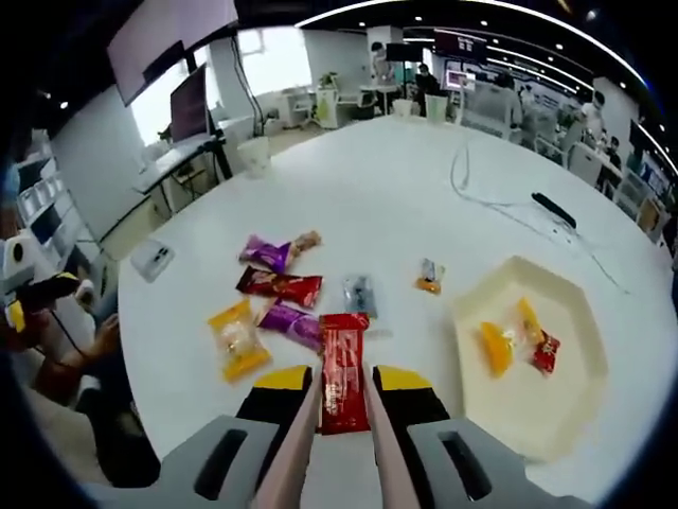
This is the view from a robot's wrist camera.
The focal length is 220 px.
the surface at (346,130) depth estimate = 0.65 metres.
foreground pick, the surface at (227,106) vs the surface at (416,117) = The surface at (416,117).
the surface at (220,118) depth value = 3.14 metres.
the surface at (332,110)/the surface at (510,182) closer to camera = The surface at (510,182).
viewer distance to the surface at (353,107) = 3.03 metres.
